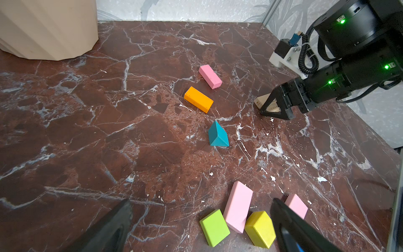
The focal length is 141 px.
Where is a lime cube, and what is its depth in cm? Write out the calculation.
Location: (214, 227)
Endpoints: (203, 233), (226, 223)
Apparent span = sqrt((226 - 203)**2 + (233 - 223)**2) = 25 px
Actual span ~ 3.3 cm
Depth = focal length * actual span / apparent span = 141 * 3.3 / 25 = 18.6 cm
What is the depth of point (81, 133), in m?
0.209
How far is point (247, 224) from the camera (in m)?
0.204
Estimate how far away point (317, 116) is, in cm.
43.0
